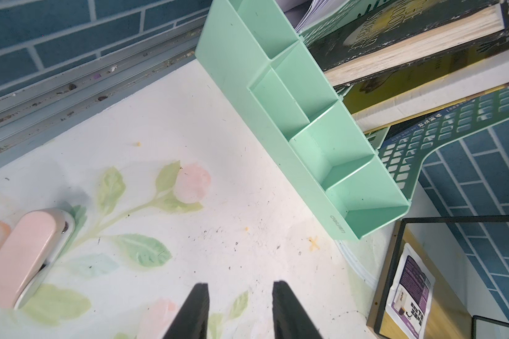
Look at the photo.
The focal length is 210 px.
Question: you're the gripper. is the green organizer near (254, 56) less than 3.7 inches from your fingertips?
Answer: no

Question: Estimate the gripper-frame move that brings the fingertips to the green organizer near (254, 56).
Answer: right 0.6 inches, up 3.4 inches, forward 7.2 inches

